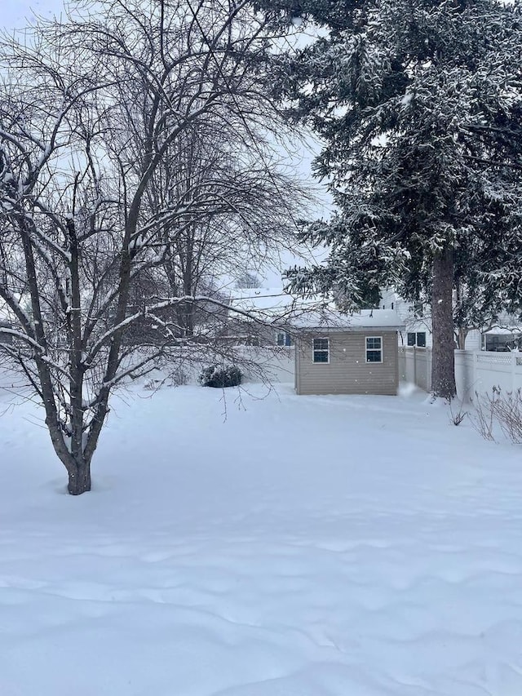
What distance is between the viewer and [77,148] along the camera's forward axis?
222 inches

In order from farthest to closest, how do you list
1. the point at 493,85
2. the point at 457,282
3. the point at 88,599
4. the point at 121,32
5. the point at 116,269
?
the point at 457,282 > the point at 493,85 > the point at 116,269 > the point at 121,32 > the point at 88,599

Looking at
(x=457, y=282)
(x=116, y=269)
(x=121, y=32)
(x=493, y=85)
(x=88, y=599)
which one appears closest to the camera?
(x=88, y=599)

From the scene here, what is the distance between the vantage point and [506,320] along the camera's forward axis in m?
25.8

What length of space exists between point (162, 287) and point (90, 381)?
1651mm

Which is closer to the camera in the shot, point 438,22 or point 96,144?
point 96,144

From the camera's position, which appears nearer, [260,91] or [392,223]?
[260,91]

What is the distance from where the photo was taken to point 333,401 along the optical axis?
14164 millimetres

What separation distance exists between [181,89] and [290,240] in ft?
6.36

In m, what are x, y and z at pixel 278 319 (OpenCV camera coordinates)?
(0.19, -0.31, 5.50)

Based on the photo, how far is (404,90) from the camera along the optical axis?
1143cm

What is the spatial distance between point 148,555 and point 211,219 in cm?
355

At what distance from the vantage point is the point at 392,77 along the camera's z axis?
1128 cm

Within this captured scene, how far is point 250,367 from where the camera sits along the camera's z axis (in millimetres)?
6098

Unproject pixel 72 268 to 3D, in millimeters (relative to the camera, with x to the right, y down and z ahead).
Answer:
(-2033, -861, 5434)

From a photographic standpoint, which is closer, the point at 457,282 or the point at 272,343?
the point at 272,343

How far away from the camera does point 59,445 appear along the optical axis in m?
5.52

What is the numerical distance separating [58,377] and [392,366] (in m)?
12.1

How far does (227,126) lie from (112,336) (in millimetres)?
2582

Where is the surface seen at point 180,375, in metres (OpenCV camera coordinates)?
(-2.51, 0.87, 15.75)

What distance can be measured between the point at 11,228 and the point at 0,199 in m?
0.60

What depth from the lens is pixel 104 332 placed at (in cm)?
586

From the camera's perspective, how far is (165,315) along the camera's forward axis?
629cm
